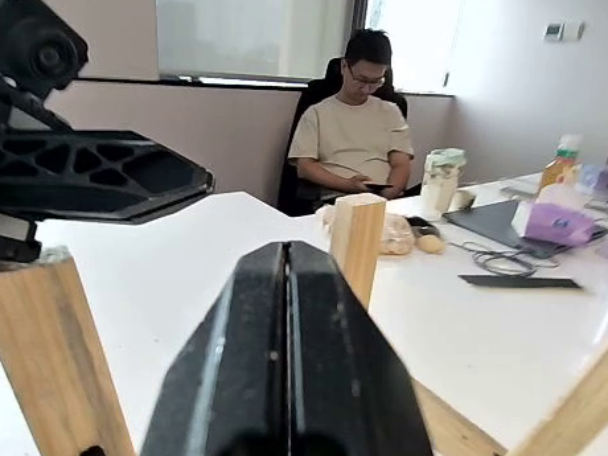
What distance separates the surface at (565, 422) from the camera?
Approximately 142 mm

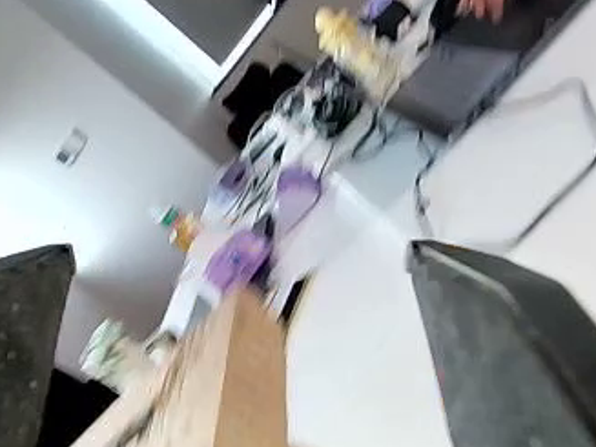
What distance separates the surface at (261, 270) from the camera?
Approximately 886 mm

